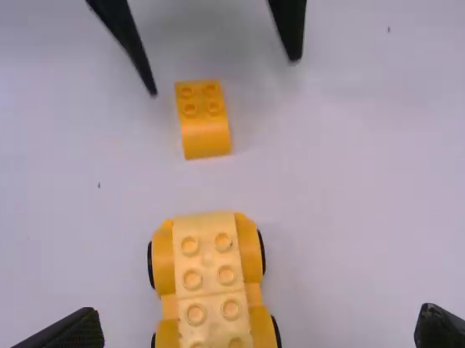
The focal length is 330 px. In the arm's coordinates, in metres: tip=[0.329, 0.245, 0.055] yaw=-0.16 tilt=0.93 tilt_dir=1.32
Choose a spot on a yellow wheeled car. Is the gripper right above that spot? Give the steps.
Yellow wheeled car: pixel (212, 310)
Where the gripper would land: (244, 339)
Gap right in the image ≈ -0.014 m
Gap up in the image ≈ 0.013 m
Image right, in the arm's axes = (cos(yaw), sin(yaw)) = (cos(-0.16), sin(-0.16)) = (0.987, -0.159)
Image up, in the arm's axes = (-sin(yaw), cos(yaw)) = (0.159, 0.987)
Move = gap right × image right + gap up × image up = -0.014 × (0.987, -0.159) + 0.013 × (0.159, 0.987) = (-0.012, 0.015) m
Target = tip + move = (0.329, 0.245) + (-0.012, 0.015) = (0.317, 0.260) m
Distance to move = √((-0.012)² + 0.015²) = 0.019 m
Lined up (within 0.02 m)? 0.019 < 0.02, so yes
